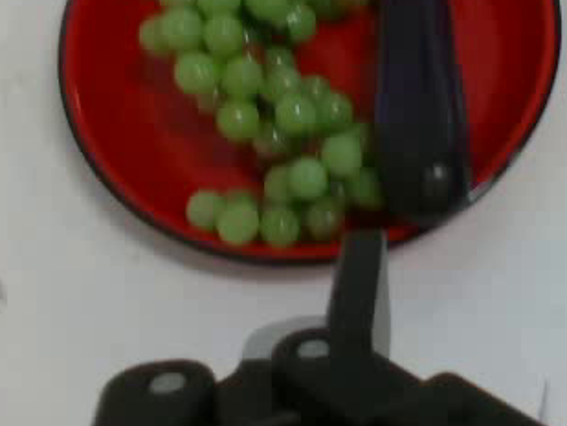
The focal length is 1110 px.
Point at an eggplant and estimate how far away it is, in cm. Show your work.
Location: (421, 118)
Edges: (379, 57), (456, 51)
Size in pixels = √((456 - 379)² + (57 - 51)²) = 77 px
Real size ≈ 3.6 cm
Distance = focal length × real size / size in pixels = 1110 × 3.6 / 77 = 51.9 cm
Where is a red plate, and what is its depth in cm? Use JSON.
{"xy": [144, 136], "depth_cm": 54.5}
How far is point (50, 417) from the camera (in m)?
0.50
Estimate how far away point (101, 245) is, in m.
0.53
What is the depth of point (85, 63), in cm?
54.0
